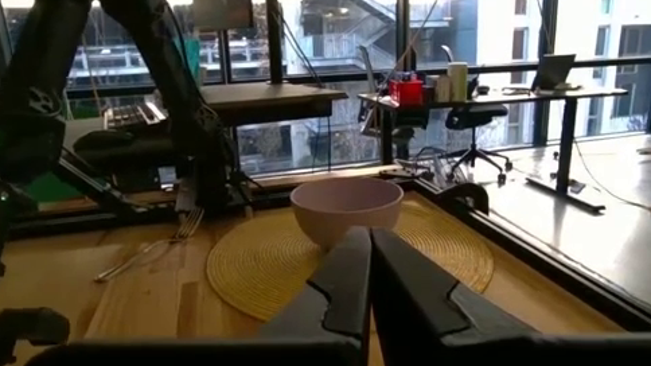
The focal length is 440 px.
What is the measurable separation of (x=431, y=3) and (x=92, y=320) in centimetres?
362.4

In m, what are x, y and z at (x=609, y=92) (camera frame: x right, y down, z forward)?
(1.767, -0.564, 2.659)

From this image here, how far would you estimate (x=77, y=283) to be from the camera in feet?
1.75

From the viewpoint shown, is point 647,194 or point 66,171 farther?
point 647,194

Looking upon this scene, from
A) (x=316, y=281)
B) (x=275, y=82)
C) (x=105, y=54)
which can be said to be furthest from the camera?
(x=105, y=54)

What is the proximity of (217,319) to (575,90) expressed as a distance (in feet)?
9.56

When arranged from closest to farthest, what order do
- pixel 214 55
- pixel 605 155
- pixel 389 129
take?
pixel 389 129
pixel 214 55
pixel 605 155

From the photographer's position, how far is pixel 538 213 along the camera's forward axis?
2.81m

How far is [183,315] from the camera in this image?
1.503 ft

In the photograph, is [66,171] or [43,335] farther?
[66,171]

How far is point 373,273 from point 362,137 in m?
3.55

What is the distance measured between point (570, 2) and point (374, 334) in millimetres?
4437

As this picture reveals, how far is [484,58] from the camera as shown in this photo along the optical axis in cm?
376.3

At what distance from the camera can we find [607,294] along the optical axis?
42.8cm

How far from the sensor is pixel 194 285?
20.28 inches

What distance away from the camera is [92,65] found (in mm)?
3177

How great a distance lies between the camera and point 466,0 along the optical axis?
11.742 feet

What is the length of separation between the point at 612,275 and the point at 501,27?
245.0cm

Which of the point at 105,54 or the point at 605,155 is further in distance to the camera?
the point at 605,155

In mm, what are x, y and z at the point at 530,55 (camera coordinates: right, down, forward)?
(1841, -1142, 3857)

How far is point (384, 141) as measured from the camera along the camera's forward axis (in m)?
2.72

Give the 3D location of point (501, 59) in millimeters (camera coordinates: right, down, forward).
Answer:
(1548, -1086, 3799)

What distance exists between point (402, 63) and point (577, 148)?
200.5 cm
